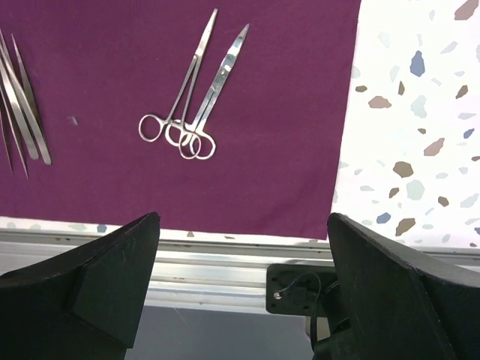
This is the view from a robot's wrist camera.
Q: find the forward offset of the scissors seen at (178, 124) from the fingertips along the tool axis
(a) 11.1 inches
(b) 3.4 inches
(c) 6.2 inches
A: c
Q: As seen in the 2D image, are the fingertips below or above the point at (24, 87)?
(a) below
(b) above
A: a
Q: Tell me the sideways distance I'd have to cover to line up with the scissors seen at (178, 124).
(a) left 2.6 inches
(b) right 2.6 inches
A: a
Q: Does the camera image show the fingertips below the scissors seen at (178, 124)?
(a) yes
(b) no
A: a
